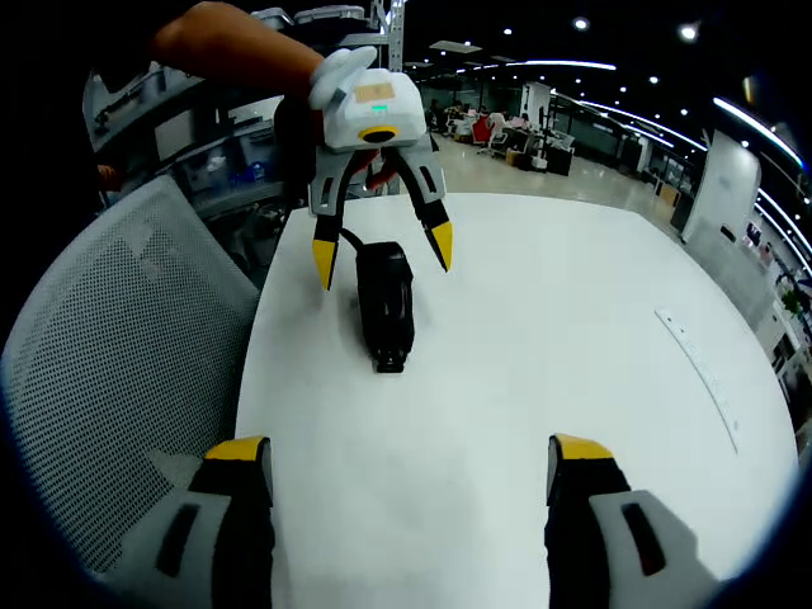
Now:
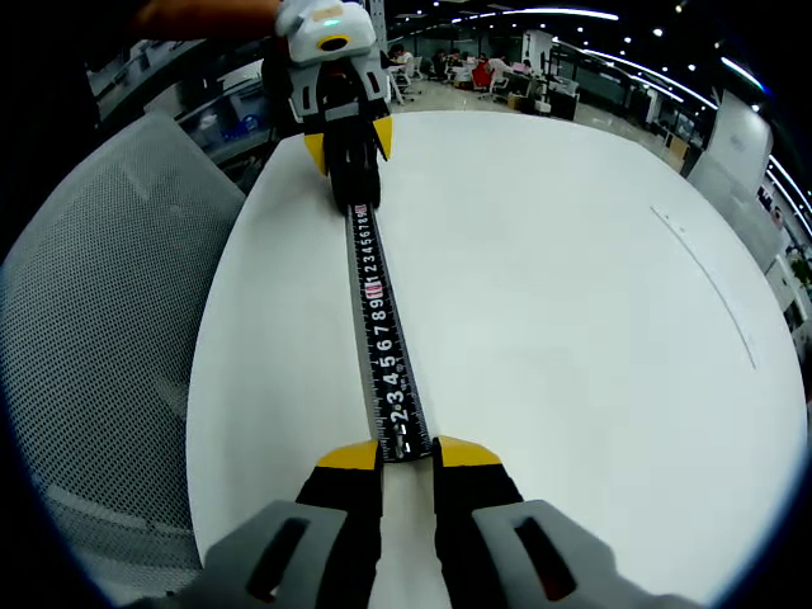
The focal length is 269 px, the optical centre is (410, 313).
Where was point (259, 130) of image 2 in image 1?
[266, 180]
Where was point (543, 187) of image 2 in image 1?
[562, 308]
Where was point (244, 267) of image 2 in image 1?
[271, 397]
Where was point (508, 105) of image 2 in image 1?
[505, 161]
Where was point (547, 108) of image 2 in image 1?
[543, 164]
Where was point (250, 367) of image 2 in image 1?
[300, 515]
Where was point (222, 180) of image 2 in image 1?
[234, 270]
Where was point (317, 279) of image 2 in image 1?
[357, 432]
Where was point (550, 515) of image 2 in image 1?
on the gripper
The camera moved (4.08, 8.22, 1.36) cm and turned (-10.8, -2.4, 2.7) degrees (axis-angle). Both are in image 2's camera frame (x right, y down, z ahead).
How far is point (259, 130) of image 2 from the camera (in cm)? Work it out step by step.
In image 1: (266, 180)
Lens distortion: too large to triangulate
Depth ~ 80.9 cm
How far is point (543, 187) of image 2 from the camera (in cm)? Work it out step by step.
In image 1: (562, 308)
Lens distortion: too large to triangulate
Depth ~ 27.0 cm
